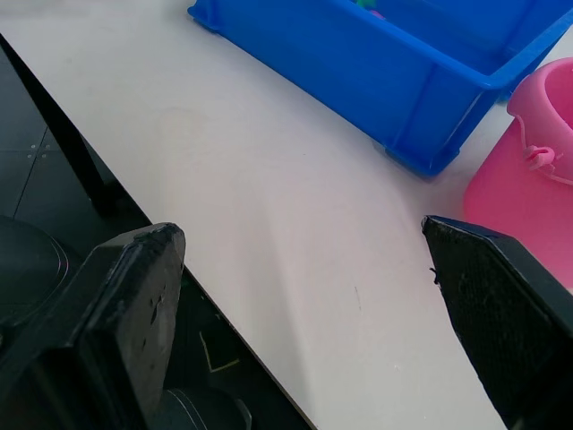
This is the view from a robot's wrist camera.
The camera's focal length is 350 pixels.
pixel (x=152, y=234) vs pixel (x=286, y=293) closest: pixel (x=152, y=234)
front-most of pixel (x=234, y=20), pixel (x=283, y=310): pixel (x=283, y=310)
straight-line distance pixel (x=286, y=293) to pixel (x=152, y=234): 15 cm
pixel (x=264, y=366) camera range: 20 cm
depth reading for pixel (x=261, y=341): 20 cm
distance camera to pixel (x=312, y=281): 22 cm
